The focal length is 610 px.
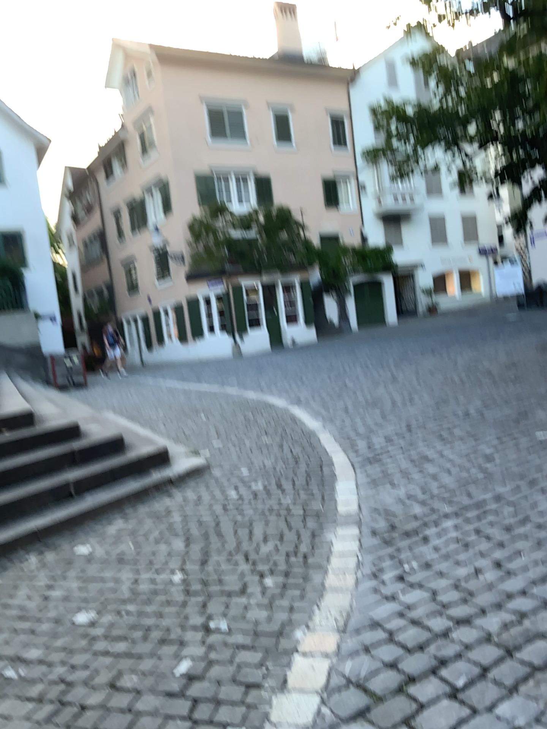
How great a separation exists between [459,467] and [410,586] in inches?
75.4

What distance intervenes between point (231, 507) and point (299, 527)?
63 centimetres

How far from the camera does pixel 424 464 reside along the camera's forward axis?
4.64 m

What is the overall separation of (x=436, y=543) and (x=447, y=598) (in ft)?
1.89

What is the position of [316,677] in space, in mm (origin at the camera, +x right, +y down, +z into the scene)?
(154, 1127, 2137)

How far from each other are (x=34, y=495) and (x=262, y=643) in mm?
2433

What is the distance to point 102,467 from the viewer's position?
4840 millimetres

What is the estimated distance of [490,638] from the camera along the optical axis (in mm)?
2238

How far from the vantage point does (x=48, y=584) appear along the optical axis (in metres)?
3.15

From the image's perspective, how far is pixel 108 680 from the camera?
2242mm

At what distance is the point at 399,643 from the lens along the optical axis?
7.52ft

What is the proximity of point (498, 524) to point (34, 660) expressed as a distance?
7.75ft

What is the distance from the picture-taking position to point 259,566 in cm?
310

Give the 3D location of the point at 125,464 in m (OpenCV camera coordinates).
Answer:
(-1.19, 0.87, 4.95)

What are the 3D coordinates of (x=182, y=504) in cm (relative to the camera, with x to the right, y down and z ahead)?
(-63, 103, 425)

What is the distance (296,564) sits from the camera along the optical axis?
311 centimetres

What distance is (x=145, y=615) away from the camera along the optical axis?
8.88 ft
